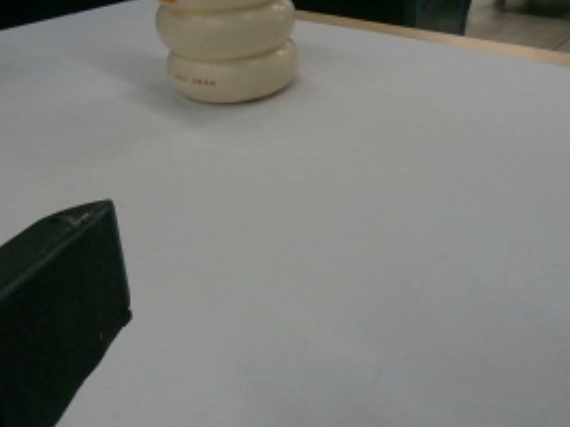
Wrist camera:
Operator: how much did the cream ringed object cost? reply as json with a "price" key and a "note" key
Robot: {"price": null, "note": "can't tell the price from the photo"}
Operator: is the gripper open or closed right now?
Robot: i can't tell for sure, since only one dark finger is in view.
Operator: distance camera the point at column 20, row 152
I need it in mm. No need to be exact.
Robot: 318
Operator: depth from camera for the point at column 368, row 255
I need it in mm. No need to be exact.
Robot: 204
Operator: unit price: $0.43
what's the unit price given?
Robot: it's $0.43
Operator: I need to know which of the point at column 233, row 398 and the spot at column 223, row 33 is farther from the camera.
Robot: spot at column 223, row 33
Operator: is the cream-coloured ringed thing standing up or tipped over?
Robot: it's standing upright on the white surface.
